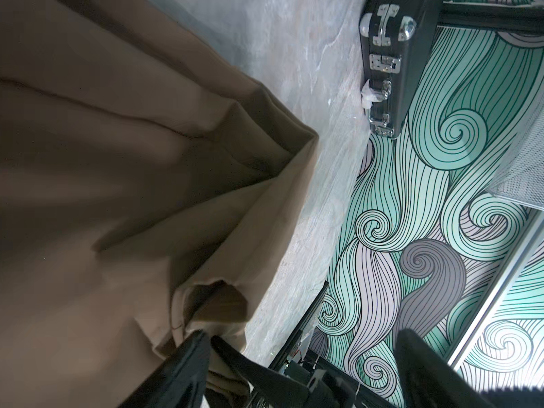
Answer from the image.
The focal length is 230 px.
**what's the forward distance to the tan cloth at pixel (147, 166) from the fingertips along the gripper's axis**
4.0 cm

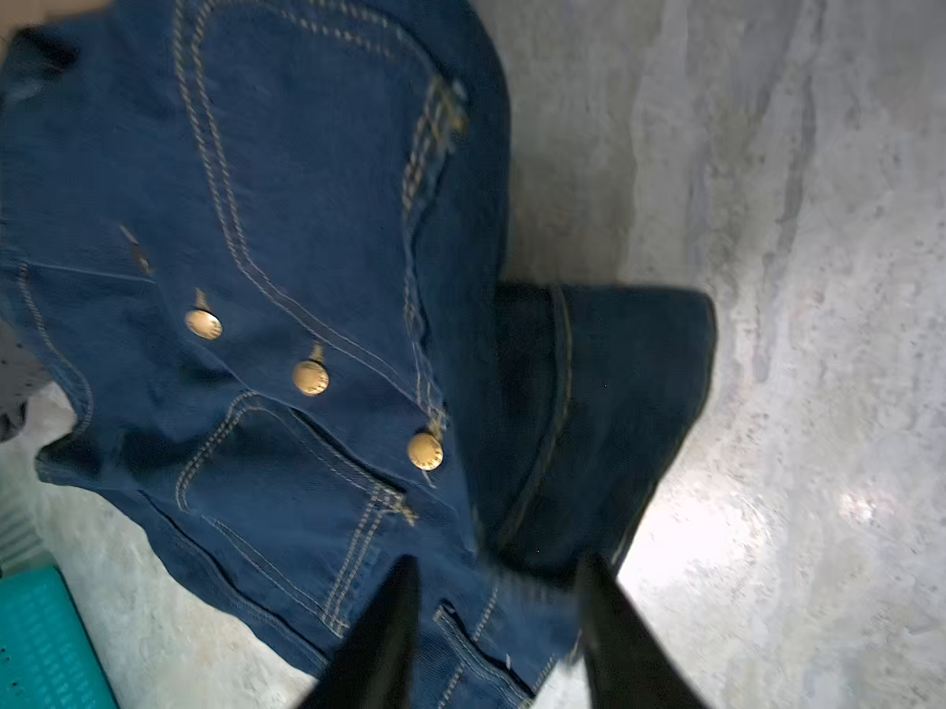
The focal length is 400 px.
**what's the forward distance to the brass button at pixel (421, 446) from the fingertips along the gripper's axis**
8.2 cm

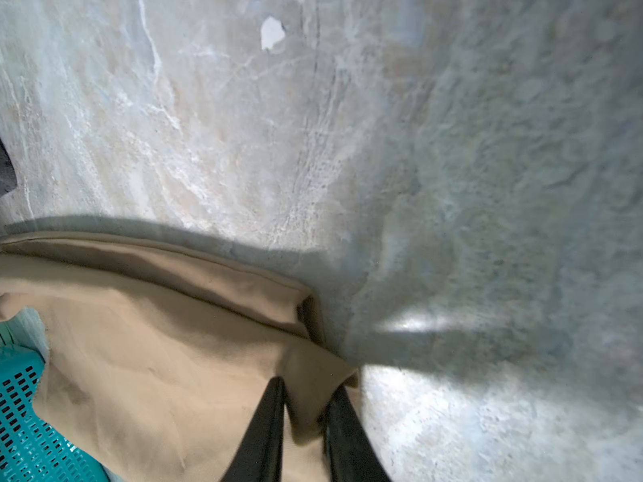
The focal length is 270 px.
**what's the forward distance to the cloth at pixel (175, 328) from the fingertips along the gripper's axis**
3.3 cm

